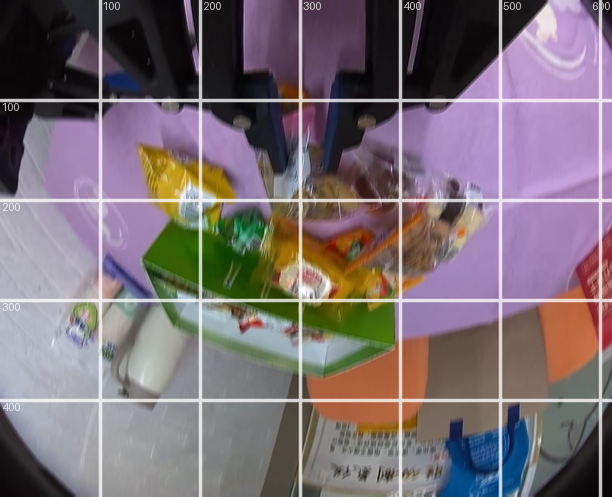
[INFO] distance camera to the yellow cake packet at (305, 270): 18.1 cm
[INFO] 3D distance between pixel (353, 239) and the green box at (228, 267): 12.2 cm
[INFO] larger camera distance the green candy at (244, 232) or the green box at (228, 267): the green box
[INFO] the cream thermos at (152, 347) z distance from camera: 39.6 cm
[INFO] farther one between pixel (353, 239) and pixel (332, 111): pixel (353, 239)
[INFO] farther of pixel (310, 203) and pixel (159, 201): pixel (159, 201)
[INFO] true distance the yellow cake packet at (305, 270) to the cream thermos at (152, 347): 46.5 cm
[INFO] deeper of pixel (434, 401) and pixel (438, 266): pixel (434, 401)
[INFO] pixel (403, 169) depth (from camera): 12.4 cm
